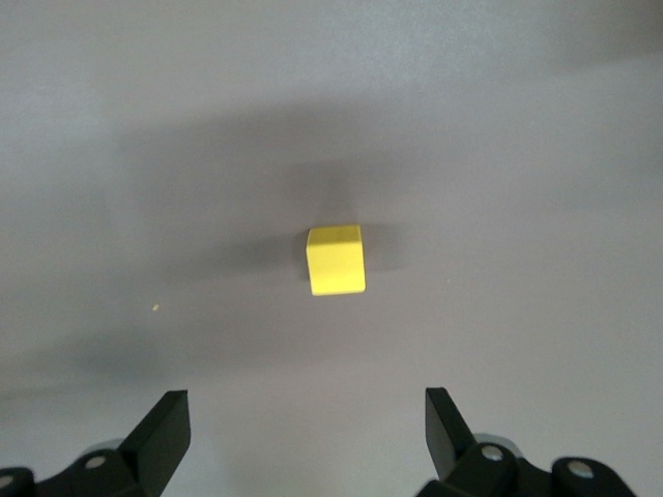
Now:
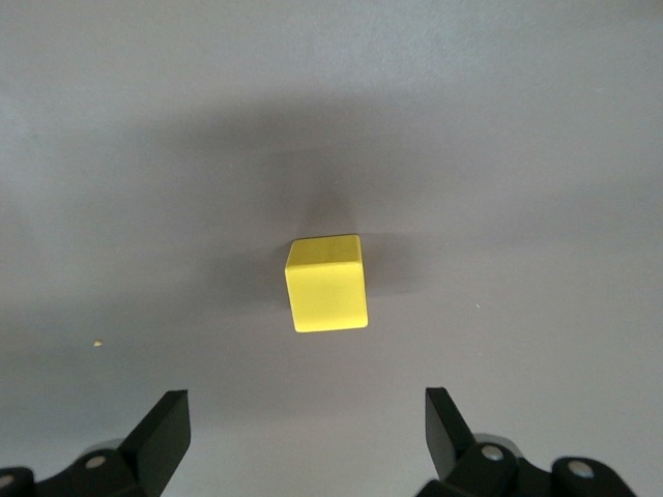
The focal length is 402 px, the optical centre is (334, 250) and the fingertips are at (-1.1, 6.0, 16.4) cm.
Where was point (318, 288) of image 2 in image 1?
[328, 261]
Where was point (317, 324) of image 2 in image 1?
[328, 289]
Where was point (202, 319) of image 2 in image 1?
[237, 286]
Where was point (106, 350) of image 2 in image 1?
[162, 312]
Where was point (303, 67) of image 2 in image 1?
[318, 76]
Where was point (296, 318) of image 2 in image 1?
[313, 285]
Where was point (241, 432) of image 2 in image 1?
[261, 377]
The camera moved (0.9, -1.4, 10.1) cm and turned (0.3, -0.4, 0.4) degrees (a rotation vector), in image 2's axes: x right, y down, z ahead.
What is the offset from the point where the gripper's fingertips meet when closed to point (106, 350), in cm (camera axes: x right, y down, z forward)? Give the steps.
Same point in image 1: (162, 312)
Lens distortion: small
Corrected for the turn = (162, 312) rotated by (-0.3, 0.4, -0.4) degrees = (166, 315)
Parallax in x = 166 - 106 = 60 px
Pixels from centre = 166 - 334 = -168 px
Depth = (focal length * move right - pixels from centre * move ahead) / parallax = (402 * 0.9 - (-168) * 10.1) / 60 = (361.8 - (-1696.8)) / 60 = 2058.6 / 60 = 34.3 cm
Right of the camera: about -19.6 cm
Down from the camera: about 8.7 cm
From the fingertips = (right, down, depth) - fingertips = (-19.6, 8.7, 34.3) - (-1.1, 6.0, 16.4) = (-18.5, 2.7, 17.9) cm
Between the fingers? no
